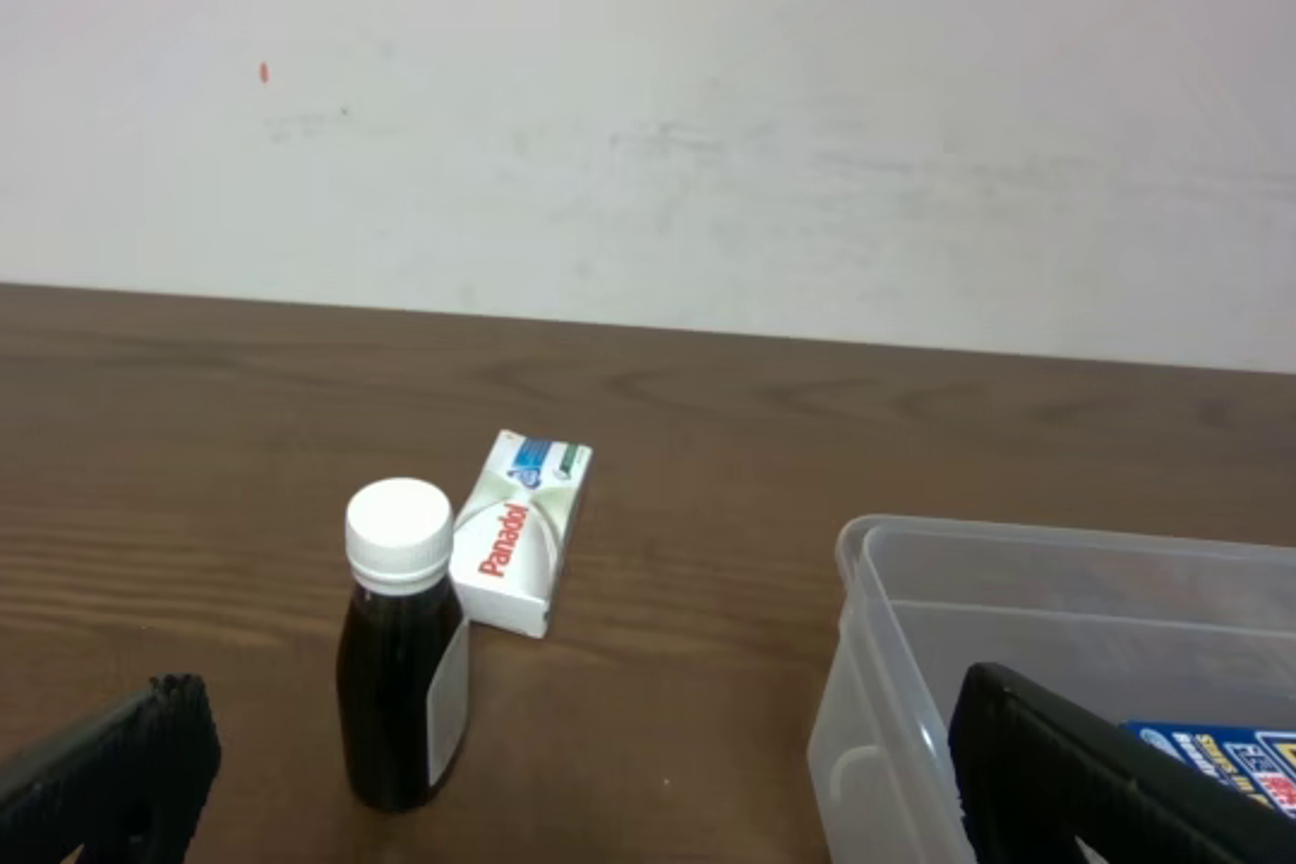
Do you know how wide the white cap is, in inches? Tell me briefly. The width of the white cap is 1.1 in.
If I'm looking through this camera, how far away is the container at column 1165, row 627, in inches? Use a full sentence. The distance between the lens and the container at column 1165, row 627 is 10.5 in.
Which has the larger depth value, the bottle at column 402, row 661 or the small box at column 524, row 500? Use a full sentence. Of the two, the bottle at column 402, row 661 and the small box at column 524, row 500, the farther is the small box.
